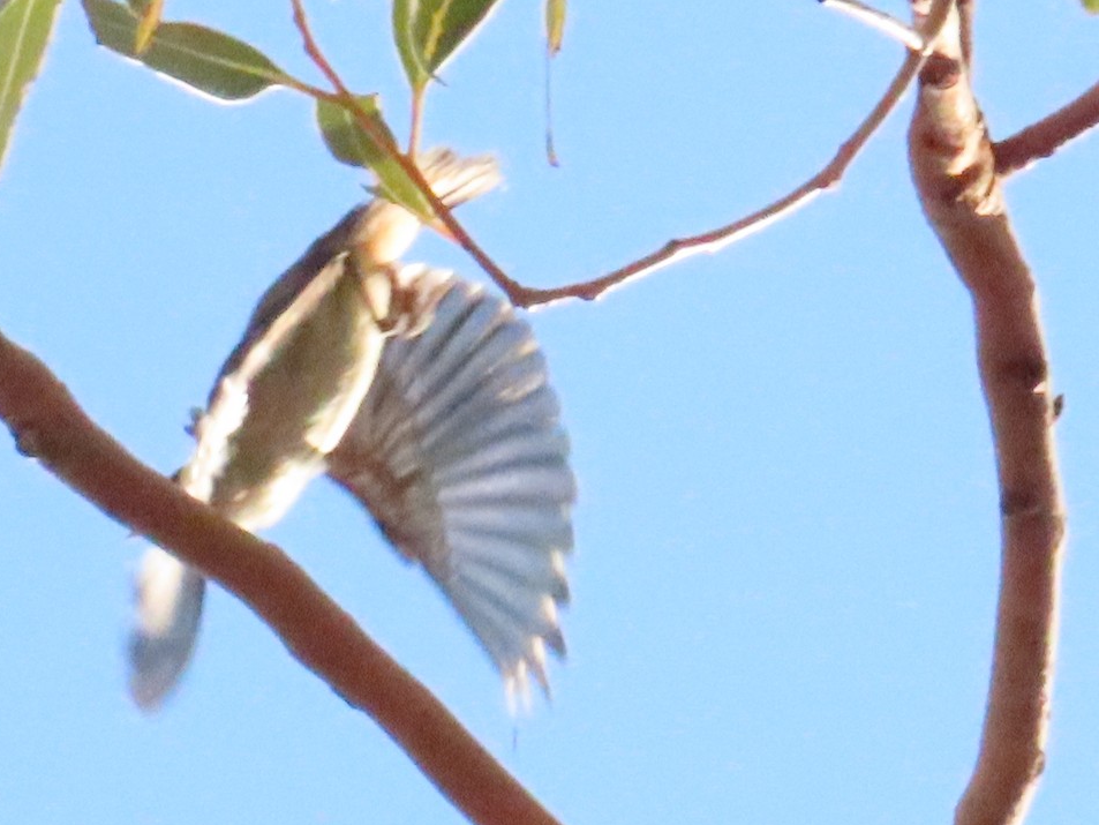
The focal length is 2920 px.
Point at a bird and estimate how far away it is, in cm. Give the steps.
Pixel: (386, 436)
Endpoints: (158, 705), (478, 158)
Size in pixels = √((478 − 158)² + (705 − 158)²) = 634 px
True size ≈ 13.0 cm
Depth = focal length × true size / size in pixels = 2920 × 13.0 / 634 = 59.9 cm
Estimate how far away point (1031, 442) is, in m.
0.386
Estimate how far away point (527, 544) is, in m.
0.593
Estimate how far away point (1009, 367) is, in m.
0.382
